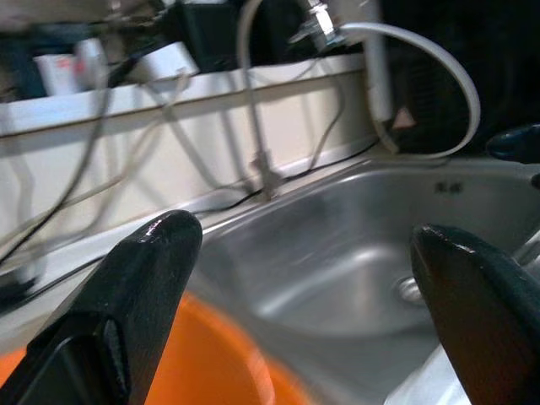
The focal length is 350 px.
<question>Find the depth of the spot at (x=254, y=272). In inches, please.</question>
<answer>22.9</answer>
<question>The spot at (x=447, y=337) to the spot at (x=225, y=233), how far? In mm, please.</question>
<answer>476</answer>
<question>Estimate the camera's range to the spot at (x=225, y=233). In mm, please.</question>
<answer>546</answer>
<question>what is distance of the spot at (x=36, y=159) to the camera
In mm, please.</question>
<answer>468</answer>
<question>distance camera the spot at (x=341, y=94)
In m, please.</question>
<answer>0.824</answer>
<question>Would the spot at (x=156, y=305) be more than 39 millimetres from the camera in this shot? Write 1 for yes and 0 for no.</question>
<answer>1</answer>
